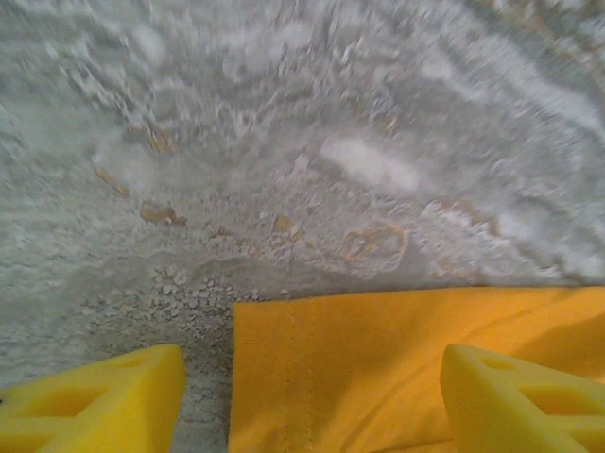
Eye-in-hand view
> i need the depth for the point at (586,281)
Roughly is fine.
137 mm from the camera.
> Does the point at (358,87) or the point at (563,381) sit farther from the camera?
The point at (358,87) is further away.
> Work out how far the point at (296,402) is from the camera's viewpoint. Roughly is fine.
The depth is 106 mm.
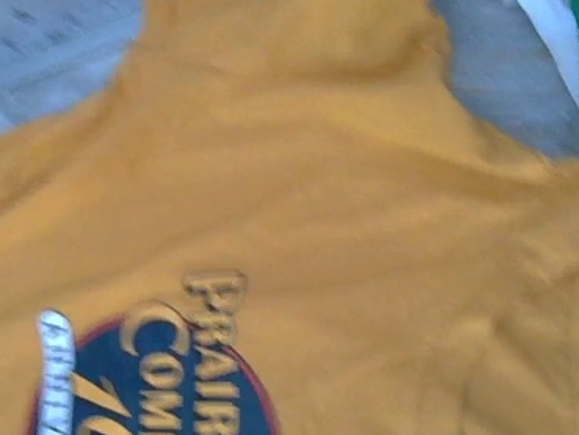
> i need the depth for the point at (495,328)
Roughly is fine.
286 mm from the camera.
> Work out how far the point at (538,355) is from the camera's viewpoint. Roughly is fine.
The depth is 278 mm.
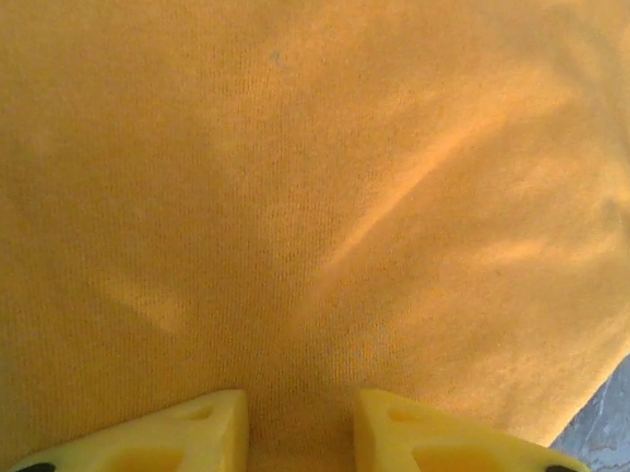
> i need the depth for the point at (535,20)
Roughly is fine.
134 mm from the camera.
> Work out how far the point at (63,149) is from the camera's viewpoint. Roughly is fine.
The depth is 74 mm.
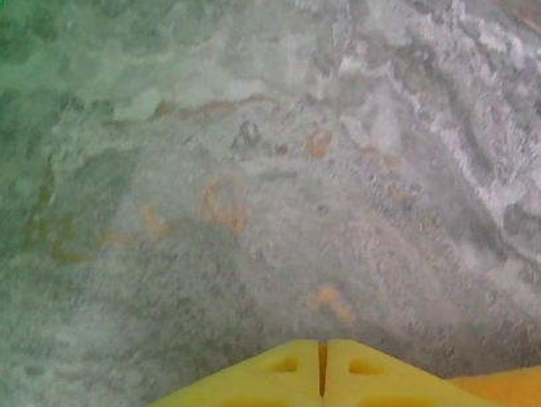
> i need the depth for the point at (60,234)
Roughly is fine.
141 mm from the camera.
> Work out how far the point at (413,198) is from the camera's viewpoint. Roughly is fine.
The depth is 158 mm.
